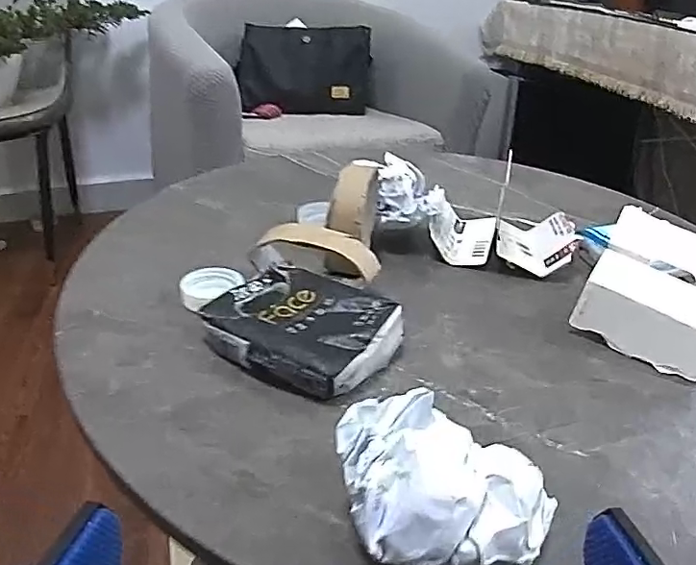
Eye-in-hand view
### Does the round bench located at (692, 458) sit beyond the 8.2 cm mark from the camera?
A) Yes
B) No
A

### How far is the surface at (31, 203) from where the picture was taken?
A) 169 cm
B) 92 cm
A

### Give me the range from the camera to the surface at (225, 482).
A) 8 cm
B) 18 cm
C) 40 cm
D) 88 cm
B

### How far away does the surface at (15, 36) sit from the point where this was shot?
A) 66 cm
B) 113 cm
B

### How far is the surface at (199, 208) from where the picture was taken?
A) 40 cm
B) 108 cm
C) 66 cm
A

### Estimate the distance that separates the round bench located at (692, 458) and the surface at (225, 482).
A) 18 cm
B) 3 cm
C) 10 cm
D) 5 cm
A

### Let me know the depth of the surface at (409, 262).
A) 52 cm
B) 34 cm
B

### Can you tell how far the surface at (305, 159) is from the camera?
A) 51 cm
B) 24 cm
A

